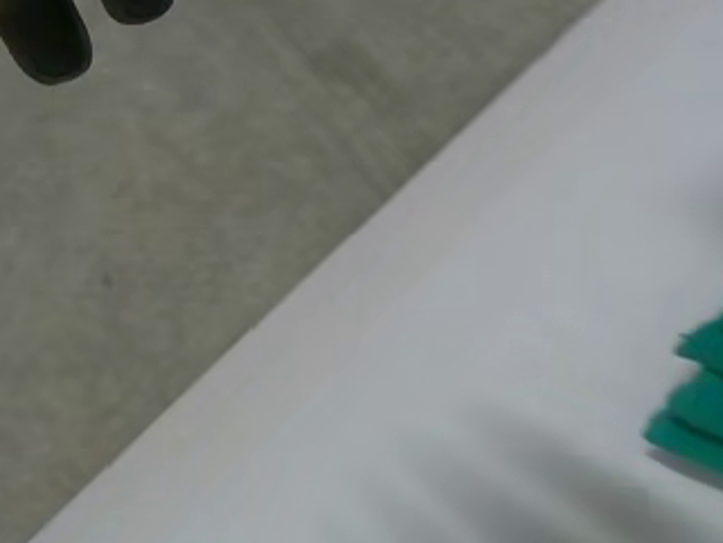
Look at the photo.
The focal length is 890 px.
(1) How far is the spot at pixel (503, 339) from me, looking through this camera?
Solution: The spot at pixel (503, 339) is at a depth of 39.9 cm.
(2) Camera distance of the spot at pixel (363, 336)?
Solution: The estimated depth of the spot at pixel (363, 336) from the camera is 51.3 cm.
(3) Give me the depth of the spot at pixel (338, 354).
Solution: The depth of the spot at pixel (338, 354) is 51.6 cm.
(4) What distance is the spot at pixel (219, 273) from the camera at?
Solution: Seen from the camera, the spot at pixel (219, 273) lies at a depth of 67.3 cm.
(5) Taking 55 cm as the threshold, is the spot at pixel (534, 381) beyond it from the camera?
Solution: No
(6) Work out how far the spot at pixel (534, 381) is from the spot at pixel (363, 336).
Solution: The straight-line distance between the spot at pixel (534, 381) and the spot at pixel (363, 336) is 17.2 cm.
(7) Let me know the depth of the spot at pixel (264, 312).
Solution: The spot at pixel (264, 312) is at a depth of 68.7 cm.
